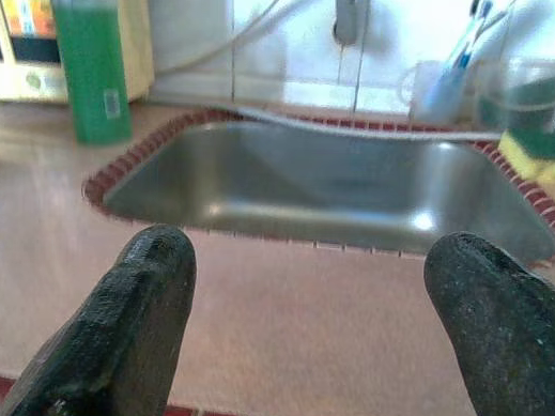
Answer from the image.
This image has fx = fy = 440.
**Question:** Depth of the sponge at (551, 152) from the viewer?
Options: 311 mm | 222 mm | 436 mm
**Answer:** 436 mm

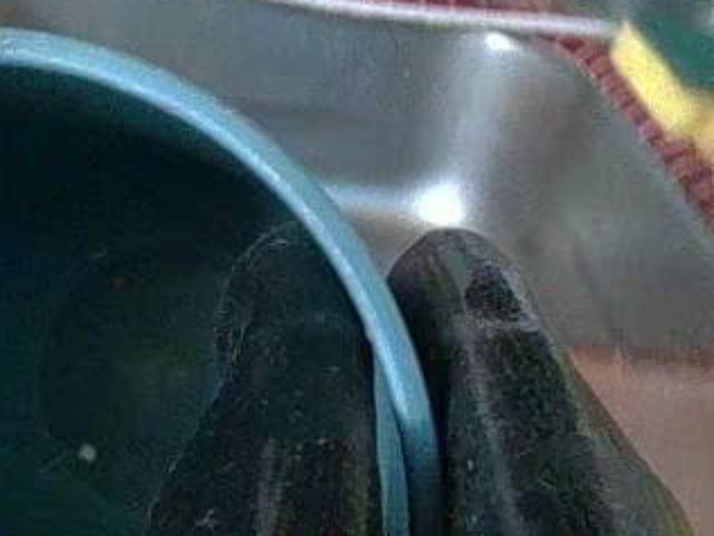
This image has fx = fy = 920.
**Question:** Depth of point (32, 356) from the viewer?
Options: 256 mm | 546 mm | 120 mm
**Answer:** 120 mm

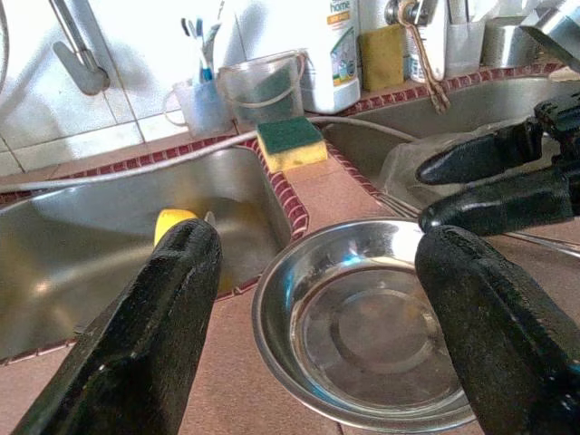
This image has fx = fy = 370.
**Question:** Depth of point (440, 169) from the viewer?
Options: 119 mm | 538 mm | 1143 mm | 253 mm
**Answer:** 253 mm

